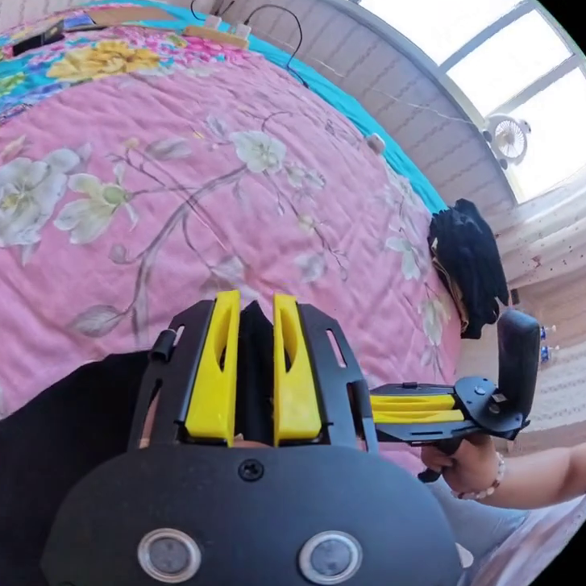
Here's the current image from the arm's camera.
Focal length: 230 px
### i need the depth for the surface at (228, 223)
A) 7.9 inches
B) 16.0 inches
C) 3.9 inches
A)

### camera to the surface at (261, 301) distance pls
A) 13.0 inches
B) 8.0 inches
B)

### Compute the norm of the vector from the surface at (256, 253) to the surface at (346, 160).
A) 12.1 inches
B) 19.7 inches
A)

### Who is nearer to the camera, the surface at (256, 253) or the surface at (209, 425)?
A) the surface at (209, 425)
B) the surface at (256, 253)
A)

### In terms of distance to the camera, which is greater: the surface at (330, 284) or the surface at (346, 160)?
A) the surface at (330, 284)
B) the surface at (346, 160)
B)

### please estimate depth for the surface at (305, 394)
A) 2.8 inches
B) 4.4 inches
A)

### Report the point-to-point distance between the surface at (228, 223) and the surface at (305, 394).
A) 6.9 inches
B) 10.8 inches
A)

